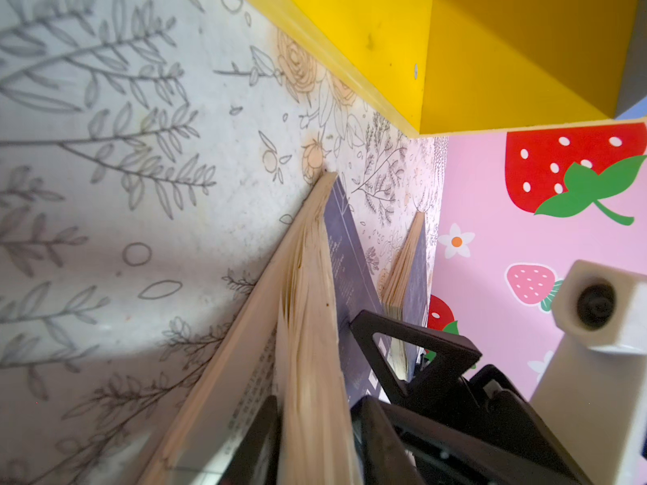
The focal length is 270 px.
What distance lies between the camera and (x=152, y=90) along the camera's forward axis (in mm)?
68

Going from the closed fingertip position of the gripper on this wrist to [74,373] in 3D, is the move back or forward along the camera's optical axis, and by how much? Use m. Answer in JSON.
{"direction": "back", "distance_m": 0.033}

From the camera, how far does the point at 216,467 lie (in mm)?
88

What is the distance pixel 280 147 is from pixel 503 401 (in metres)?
0.157

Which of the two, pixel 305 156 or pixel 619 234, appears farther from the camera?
pixel 619 234

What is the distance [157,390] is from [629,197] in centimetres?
58.9

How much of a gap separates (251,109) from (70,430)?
95 millimetres

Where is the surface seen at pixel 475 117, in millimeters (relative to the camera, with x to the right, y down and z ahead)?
(120, -92, 219)

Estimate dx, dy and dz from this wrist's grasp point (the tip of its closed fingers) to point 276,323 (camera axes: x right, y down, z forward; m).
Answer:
(-0.016, -0.026, 0.010)

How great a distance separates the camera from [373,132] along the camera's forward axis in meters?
0.185

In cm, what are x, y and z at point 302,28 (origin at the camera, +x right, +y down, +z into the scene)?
(-0.8, -7.3, 10.2)

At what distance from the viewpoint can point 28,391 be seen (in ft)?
0.172

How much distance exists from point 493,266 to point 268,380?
506mm

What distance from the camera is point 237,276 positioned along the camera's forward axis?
0.316ft

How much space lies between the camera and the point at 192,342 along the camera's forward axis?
3.27 inches

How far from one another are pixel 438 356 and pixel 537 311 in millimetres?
414

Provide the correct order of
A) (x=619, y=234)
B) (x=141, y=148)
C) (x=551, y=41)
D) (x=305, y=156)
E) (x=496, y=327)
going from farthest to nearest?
1. (x=496, y=327)
2. (x=619, y=234)
3. (x=551, y=41)
4. (x=305, y=156)
5. (x=141, y=148)

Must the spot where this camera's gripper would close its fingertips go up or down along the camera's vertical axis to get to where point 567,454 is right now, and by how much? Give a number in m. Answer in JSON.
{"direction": "down", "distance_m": 0.026}

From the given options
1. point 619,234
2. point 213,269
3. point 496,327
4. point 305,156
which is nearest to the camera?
point 213,269

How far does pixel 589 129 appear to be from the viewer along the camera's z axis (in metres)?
0.413

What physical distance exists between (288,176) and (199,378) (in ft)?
0.252

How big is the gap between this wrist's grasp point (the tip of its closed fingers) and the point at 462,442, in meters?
0.051

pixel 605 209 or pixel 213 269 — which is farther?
pixel 605 209

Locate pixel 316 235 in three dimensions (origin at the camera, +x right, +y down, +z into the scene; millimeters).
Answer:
(-3, -2, 116)

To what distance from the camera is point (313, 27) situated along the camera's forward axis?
101 millimetres

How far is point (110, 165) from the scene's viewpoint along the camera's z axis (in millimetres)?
61

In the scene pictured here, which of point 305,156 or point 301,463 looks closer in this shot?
point 301,463
